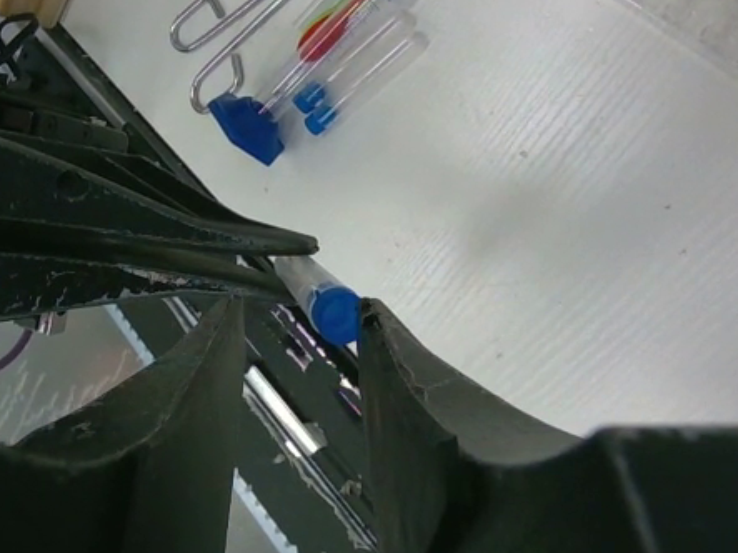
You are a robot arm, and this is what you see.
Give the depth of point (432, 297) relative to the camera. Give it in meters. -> 0.363 m
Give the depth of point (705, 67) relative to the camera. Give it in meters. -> 0.287 m
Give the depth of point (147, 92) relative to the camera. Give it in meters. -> 0.465 m
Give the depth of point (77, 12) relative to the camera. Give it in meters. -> 0.501 m
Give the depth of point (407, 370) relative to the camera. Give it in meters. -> 0.101 m
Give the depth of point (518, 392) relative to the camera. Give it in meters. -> 0.343 m
